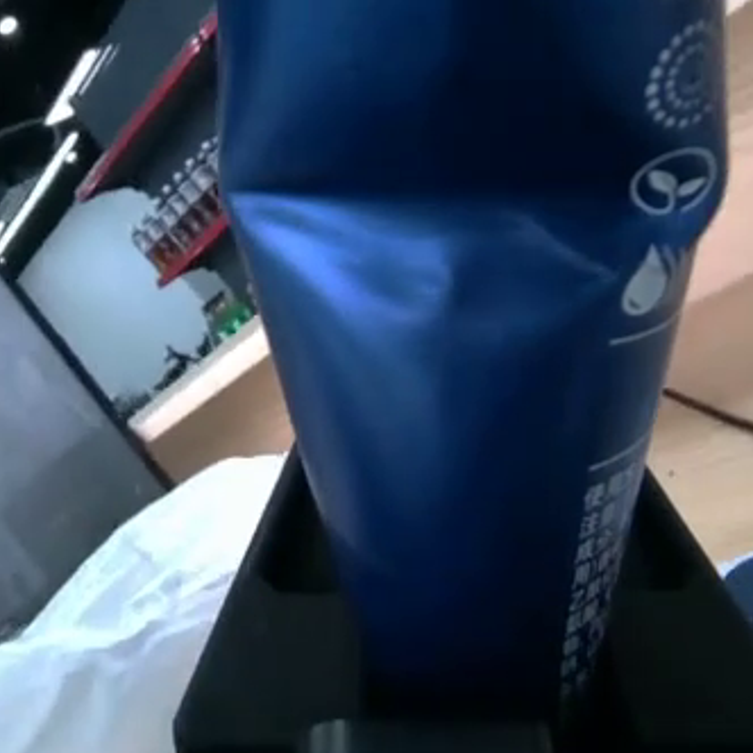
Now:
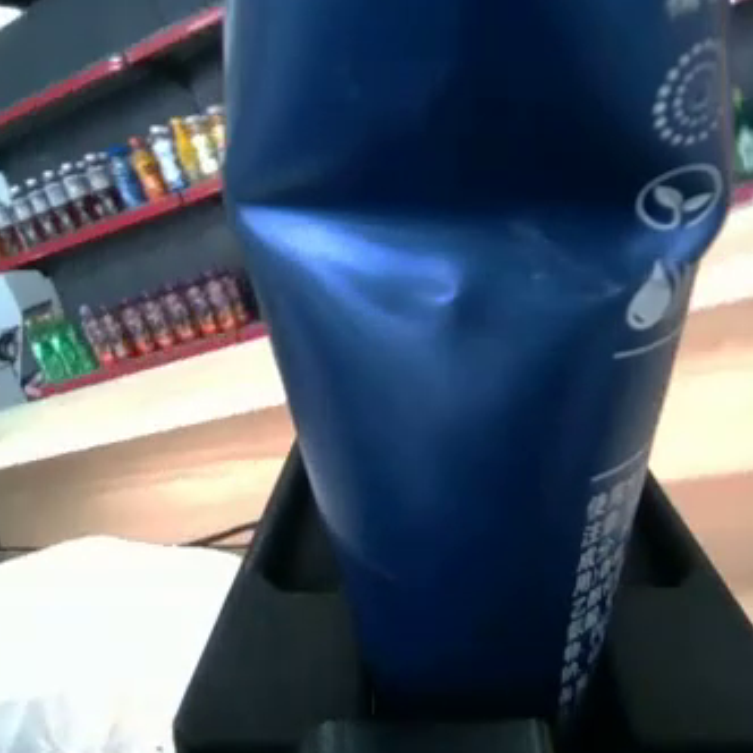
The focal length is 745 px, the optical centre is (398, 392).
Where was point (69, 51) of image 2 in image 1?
[155, 55]
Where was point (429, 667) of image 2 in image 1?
on the gripper
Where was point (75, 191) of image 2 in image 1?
[205, 182]
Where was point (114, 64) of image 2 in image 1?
[195, 46]
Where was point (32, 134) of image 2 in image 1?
[156, 145]
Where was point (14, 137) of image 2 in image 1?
[142, 153]
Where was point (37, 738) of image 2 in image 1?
hidden
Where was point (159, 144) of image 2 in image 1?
hidden
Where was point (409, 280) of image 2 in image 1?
moved
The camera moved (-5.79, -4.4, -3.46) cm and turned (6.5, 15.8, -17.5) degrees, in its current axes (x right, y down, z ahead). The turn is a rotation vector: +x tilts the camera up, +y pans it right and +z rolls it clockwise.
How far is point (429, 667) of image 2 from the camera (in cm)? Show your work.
Match in image 1: it moves with the camera, so can't triangulate
Depth by eye ≈ 6.5 cm
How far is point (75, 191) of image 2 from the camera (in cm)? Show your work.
Match in image 1: (205, 182)
Lens distortion: small
Without the rotation = (205, 182) rotated by (-6.5, -15.8, 17.5) degrees = (45, 169)
Disparity in x = 45 - 75 = -30 px
Pixels from centre = 45 - 398 = -353 px
Depth = (focal length * move right - pixels from centre * move ahead) / disparity = (745 * (-5.79) - (-353) * (-3.46)) / (-30) = (-4313.55 - 1221.38) / (-30) = -5534.93 / (-30) = 184.5 cm
